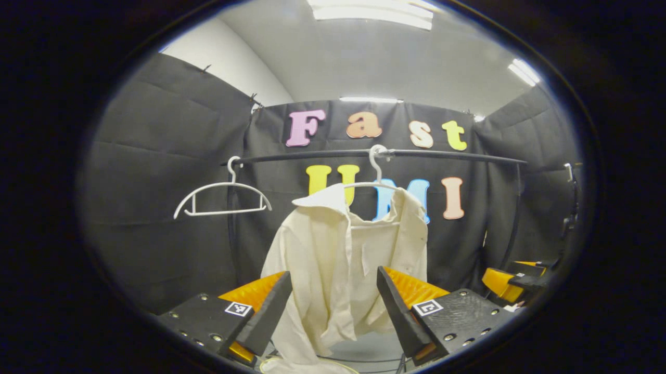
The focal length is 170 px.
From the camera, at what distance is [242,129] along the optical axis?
3.675ft

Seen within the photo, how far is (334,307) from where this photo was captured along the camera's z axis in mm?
283

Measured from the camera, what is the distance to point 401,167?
96.1cm

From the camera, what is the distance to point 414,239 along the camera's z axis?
0.366m

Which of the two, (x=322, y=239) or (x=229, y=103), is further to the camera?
(x=229, y=103)

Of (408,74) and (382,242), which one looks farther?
(408,74)

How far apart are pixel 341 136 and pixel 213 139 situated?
0.886 metres

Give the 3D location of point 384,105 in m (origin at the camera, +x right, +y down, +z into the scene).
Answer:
(0.378, -0.714, 1.046)

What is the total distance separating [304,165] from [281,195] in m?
0.273

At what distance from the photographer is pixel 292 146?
1117 mm

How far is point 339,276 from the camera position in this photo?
27.1 centimetres

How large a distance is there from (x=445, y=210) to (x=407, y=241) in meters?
0.761

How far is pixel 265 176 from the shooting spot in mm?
1082

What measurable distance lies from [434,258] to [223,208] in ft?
4.849

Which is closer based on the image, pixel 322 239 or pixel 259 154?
pixel 322 239

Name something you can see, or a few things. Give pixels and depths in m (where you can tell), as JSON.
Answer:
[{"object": "empty white hanger", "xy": [221, 195]}, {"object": "cream shirt", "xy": [343, 264], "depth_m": 0.260}, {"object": "black rail", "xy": [442, 155], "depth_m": 0.341}]

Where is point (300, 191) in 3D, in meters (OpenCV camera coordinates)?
(-0.211, 0.015, 1.055)

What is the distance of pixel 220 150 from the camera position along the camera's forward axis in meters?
0.938
